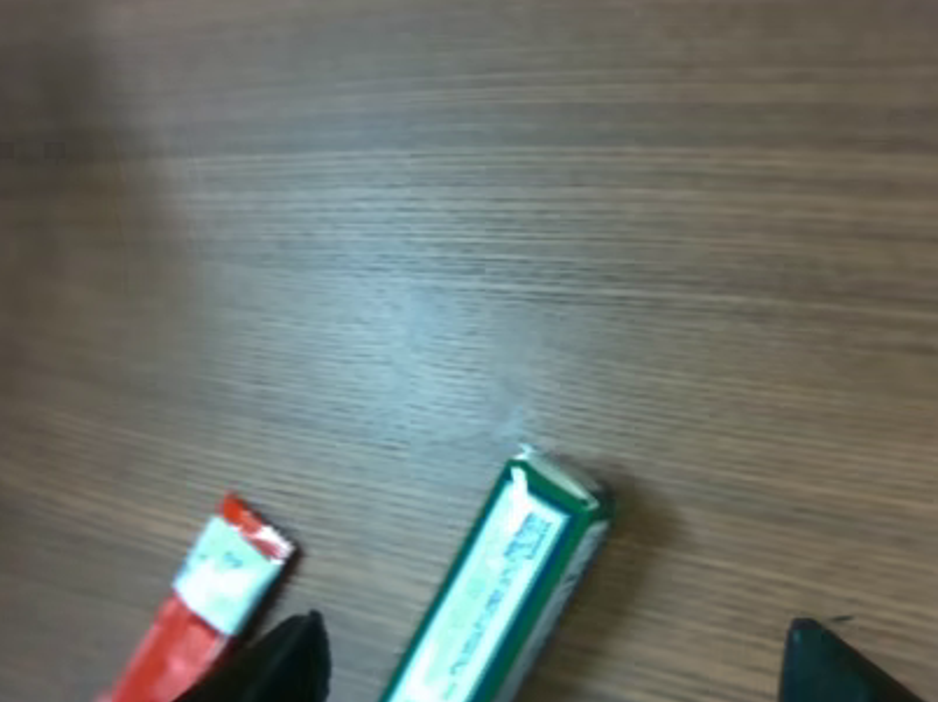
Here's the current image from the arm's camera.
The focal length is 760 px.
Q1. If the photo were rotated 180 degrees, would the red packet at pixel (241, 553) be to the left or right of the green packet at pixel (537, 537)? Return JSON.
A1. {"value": "right"}

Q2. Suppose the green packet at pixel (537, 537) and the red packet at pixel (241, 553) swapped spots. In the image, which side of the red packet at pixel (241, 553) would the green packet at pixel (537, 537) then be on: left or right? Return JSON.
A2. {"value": "left"}

